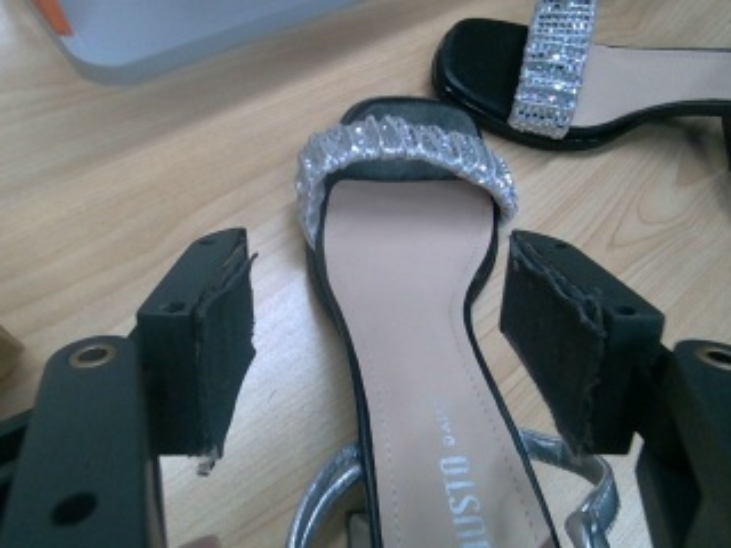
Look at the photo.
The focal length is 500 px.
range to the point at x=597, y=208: 26.6 centimeters
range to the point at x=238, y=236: 10.0 centimeters
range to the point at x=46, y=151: 21.6 centimeters
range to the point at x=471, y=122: 25.4 centimeters
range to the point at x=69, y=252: 19.7 centimeters
